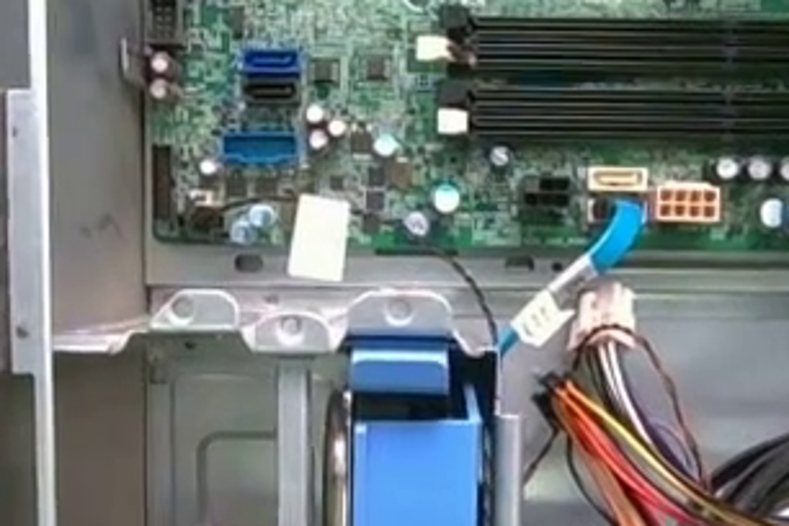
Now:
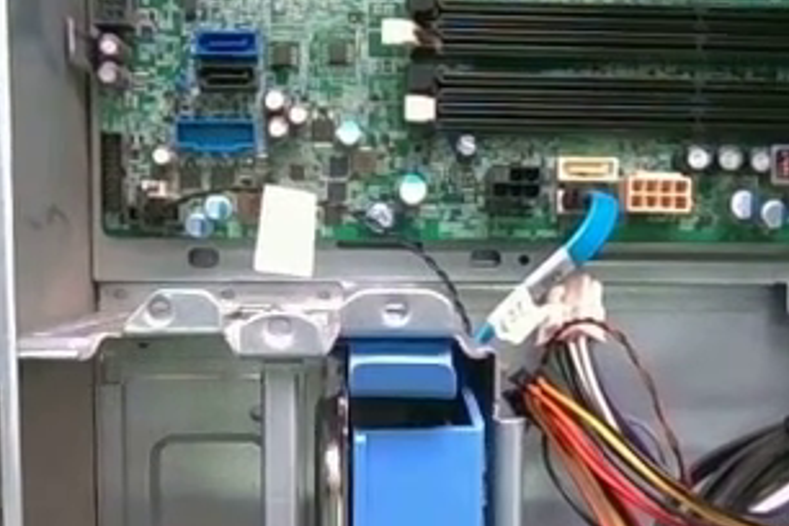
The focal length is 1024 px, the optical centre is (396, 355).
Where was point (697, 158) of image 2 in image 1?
[727, 168]
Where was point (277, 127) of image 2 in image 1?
[317, 139]
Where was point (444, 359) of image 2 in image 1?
[440, 356]
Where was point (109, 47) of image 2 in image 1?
[160, 65]
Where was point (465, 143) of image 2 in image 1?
[498, 154]
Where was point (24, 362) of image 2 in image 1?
[58, 355]
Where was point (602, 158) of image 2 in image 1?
[632, 168]
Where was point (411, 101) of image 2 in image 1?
[444, 114]
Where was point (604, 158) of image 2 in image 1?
[634, 168]
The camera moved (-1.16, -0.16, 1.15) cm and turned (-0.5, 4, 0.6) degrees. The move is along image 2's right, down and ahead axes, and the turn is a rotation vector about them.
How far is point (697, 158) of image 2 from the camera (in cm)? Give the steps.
Match in image 1: (727, 168)
Lens distortion: small
With the camera's turn undone = (727, 168) rotated by (0.5, -4, -0.6) degrees = (648, 159)
Disparity in x = 648 - 697 = -49 px
Pixels from centre = 648 - 396 = 252 px
Depth = (focal length * move right - pixels from centre * move ahead) / disparity = (1024 * (-1.16) - 252 * 1.15) / (-49) = (-1187.84 - 289.8) / (-49) = -1477.64 / (-49) = 30.2 cm
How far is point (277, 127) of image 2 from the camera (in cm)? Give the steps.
Match in image 1: (317, 139)
Lens distortion: small
With the camera's turn undone = (317, 139) rotated by (0.5, -4, -0.6) degrees = (242, 129)
Disparity in x = 242 - 277 = -35 px
Pixels from centre = 242 - 396 = -154 px
Depth = (focal length * move right - pixels from centre * move ahead) / disparity = (1024 * (-1.16) - (-154) * 1.15) / (-35) = (-1187.84 - (-177.1)) / (-35) = -1010.74 / (-35) = 28.9 cm
